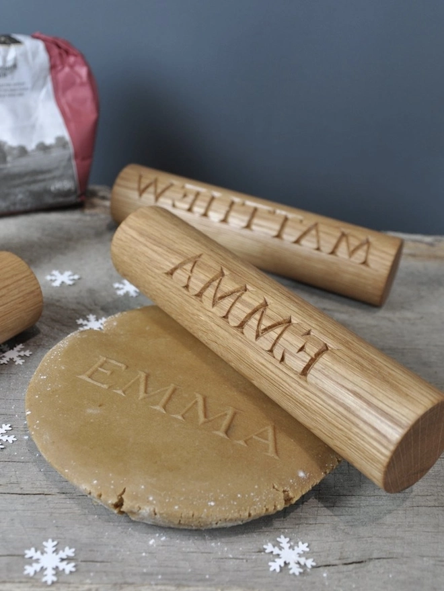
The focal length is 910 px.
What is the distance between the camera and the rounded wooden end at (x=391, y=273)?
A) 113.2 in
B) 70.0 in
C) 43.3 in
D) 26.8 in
D) 26.8 in
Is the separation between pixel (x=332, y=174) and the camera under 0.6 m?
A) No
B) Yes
A) No
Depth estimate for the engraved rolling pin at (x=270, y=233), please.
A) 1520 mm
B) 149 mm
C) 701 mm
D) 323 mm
C) 701 mm
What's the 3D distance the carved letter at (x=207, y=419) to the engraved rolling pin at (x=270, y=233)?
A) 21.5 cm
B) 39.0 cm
A) 21.5 cm
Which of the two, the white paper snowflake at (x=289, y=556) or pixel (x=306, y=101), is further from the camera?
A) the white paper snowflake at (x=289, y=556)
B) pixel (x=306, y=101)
B) pixel (x=306, y=101)
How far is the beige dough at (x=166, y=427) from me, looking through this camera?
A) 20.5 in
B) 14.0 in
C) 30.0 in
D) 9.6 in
A) 20.5 in
